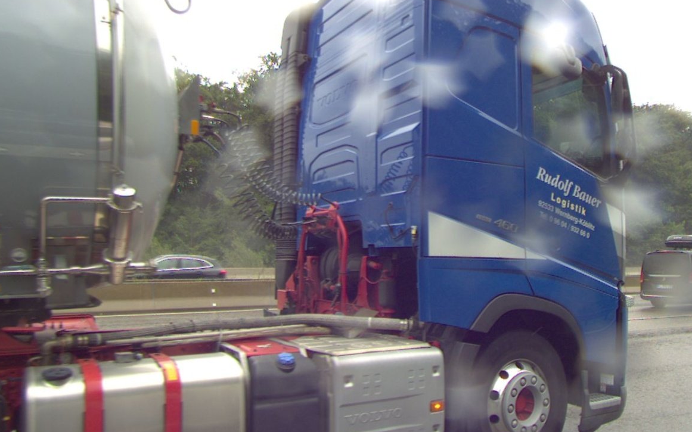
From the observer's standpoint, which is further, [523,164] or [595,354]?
[595,354]

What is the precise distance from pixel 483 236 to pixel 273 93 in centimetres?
227

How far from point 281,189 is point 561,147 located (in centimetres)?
218

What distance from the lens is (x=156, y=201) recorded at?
3773 millimetres

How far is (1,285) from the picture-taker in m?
2.92

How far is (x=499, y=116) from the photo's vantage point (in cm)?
396

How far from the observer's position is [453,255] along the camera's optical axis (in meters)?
3.67

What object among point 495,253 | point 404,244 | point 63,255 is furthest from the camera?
point 495,253

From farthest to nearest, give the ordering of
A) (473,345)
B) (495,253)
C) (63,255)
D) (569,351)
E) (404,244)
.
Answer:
(473,345)
(569,351)
(495,253)
(404,244)
(63,255)

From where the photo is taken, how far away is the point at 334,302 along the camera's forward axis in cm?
413

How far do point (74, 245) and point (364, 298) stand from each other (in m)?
1.80

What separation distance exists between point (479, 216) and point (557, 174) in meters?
0.80

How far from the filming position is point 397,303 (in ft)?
11.3

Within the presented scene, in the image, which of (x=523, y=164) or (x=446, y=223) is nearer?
(x=446, y=223)

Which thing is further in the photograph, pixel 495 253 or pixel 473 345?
pixel 473 345

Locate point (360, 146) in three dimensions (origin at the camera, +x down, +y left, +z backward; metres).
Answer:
(-0.44, -0.10, -3.88)

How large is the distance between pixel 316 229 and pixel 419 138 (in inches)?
42.9

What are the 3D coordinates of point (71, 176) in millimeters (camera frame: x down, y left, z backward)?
(-185, 1343, -2945)

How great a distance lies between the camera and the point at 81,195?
3001 millimetres

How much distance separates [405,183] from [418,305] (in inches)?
27.9

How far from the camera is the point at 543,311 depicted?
13.0 ft

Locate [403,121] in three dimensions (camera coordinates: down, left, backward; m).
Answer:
(-0.54, -0.35, -3.56)

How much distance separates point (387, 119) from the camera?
3583 mm
